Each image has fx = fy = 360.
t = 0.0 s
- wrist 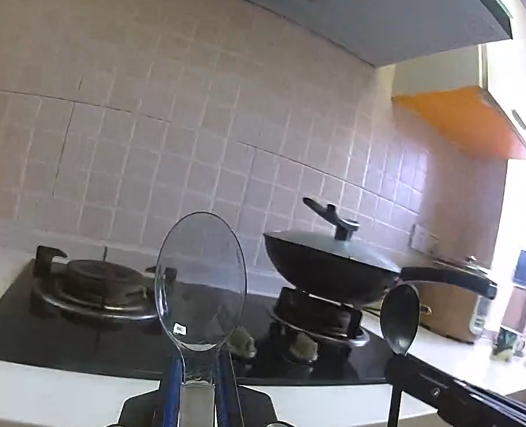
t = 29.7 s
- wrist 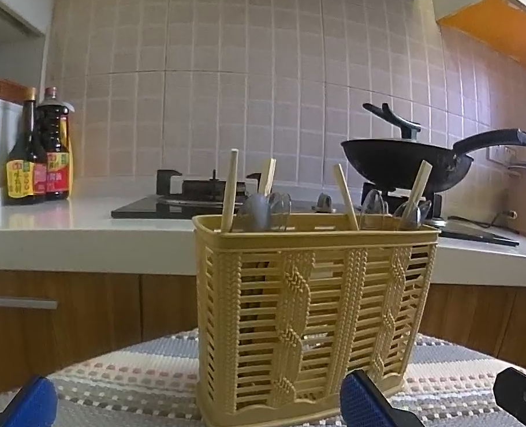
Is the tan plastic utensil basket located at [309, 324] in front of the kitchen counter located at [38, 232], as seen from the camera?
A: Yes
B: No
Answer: A
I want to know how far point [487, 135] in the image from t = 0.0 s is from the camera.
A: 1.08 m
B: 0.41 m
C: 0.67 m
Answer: A
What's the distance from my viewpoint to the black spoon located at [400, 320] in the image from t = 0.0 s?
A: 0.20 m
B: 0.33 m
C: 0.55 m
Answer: A
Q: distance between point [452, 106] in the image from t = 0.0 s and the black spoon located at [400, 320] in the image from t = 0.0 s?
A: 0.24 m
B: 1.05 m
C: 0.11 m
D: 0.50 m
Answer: B
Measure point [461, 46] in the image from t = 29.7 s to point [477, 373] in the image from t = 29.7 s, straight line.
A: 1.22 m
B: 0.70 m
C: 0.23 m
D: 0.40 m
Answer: A
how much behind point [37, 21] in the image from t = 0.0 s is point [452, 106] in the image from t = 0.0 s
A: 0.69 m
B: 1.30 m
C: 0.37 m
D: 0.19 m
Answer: C
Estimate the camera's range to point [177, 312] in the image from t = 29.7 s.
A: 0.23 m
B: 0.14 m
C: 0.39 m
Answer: C
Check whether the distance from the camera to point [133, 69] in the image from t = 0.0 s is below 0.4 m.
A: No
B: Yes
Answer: A
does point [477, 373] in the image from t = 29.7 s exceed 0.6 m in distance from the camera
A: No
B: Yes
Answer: A
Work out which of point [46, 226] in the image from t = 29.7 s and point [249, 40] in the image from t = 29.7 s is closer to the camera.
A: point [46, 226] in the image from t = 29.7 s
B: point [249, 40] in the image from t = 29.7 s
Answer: A
